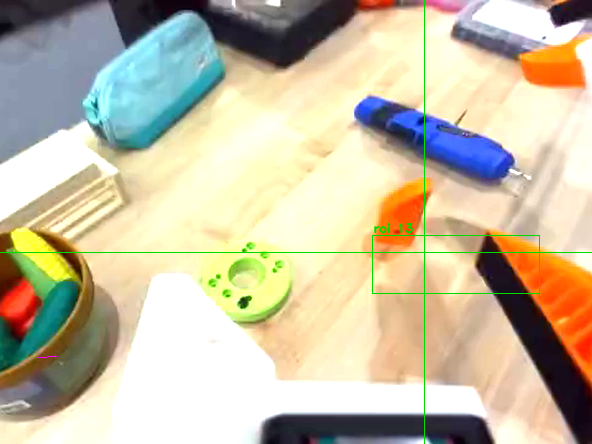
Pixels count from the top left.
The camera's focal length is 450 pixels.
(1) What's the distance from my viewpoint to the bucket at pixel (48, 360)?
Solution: Approx. 0.32 metres
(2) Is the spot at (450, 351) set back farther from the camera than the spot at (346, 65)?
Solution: No
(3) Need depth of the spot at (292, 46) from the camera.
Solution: Approx. 0.70 metres
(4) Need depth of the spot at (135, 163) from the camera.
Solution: Approx. 0.57 metres
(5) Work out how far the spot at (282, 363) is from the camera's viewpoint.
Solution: Approx. 0.41 metres
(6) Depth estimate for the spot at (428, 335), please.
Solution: Approx. 0.43 metres
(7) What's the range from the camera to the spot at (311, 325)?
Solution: Approx. 0.43 metres
